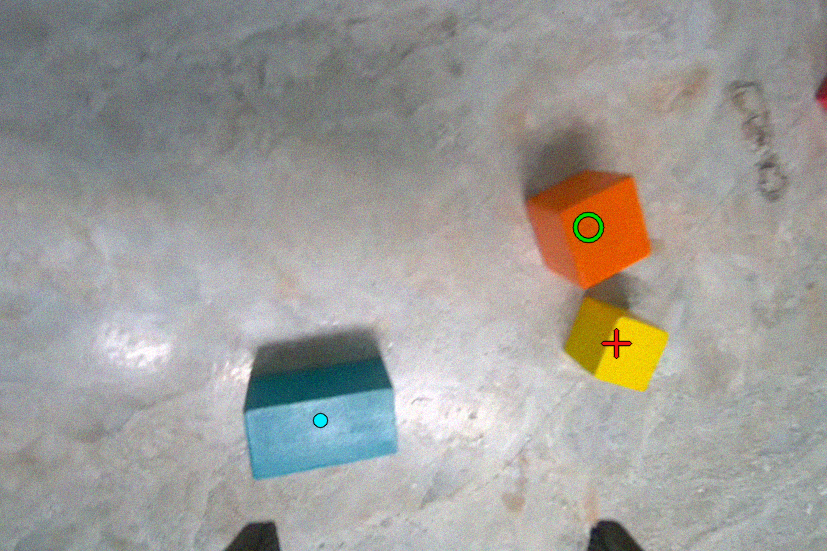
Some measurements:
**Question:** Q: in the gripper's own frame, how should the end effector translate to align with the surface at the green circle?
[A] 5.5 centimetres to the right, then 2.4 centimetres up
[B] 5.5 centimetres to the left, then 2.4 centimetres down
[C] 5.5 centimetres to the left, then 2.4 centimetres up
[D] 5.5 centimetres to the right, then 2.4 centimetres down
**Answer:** A

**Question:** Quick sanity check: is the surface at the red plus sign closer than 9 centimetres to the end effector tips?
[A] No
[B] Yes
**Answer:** A

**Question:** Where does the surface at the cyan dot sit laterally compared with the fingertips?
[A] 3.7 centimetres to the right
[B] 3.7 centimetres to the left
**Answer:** B

